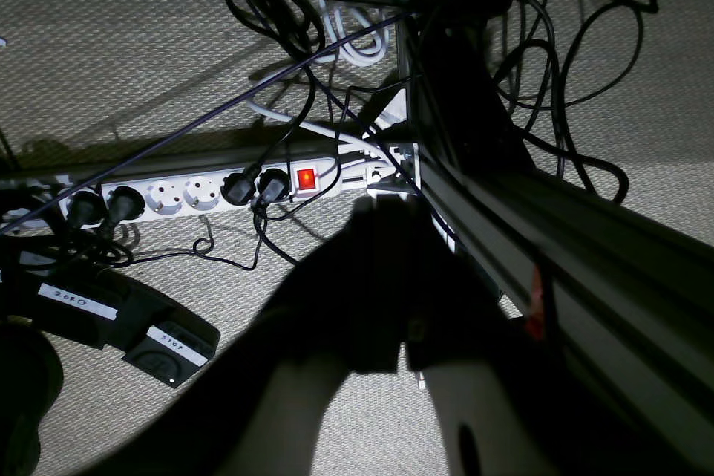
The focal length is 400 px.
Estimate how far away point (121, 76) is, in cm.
46.6
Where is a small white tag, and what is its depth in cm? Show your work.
Position in the image: (54, 293)
Edge pixels: (39, 288), (115, 315)
Size in pixels = sqrt((115 - 39)^2 + (315 - 288)^2) = 81 px
True size: about 9.1 cm
Distance = focal length * true size / size in pixels = 400 * 9.1 / 81 = 44.9 cm
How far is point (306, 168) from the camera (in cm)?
47.1
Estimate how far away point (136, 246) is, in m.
0.518
